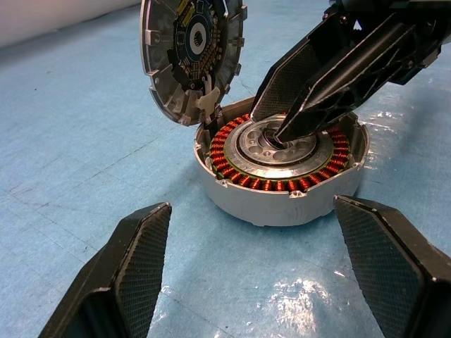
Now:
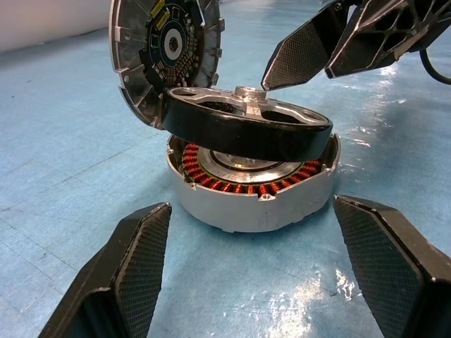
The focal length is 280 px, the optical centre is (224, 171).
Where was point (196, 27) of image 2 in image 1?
[219, 18]
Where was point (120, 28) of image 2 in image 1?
[150, 31]
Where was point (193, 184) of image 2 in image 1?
[224, 182]
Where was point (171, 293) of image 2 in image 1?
[207, 284]
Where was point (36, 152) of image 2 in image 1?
[65, 146]
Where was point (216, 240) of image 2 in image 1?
[246, 233]
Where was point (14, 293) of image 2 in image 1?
[63, 284]
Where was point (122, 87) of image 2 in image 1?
[153, 89]
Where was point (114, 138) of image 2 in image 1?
[138, 130]
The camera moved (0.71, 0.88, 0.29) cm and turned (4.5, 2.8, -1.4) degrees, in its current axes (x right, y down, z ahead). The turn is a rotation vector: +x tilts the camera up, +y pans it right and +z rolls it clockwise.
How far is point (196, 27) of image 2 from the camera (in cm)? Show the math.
Match in image 1: (219, 18)
Lens distortion: small
Corrected for the turn = (219, 18) rotated by (-4.5, -2.8, 1.4) degrees = (209, 45)
Shift in y = 45 − 27 = 18 px
Pixels from centre = 45 − 171 = -126 px
Depth = (focal length × move down − pixels from centre × move ahead) / shift = (280 × 0.88 − (-126) × 0.29) / 18 = (246.4 − (-36.54)) / 18 = 282.94 / 18 = 15.7 cm
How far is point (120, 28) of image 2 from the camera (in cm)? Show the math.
Match in image 1: (150, 31)
Lens distortion: small
Corrected for the turn = (150, 31) rotated by (-4.5, -2.8, 1.4) degrees = (141, 54)
Shift in y = 54 − 28 = 26 px
Pixels from centre = 54 − 171 = -117 px
Depth = (focal length × move down − pixels from centre × move ahead) / shift = (280 × 0.88 − (-117) × 0.29) / 26 = (246.4 − (-33.93)) / 26 = 280.33 / 26 = 10.8 cm
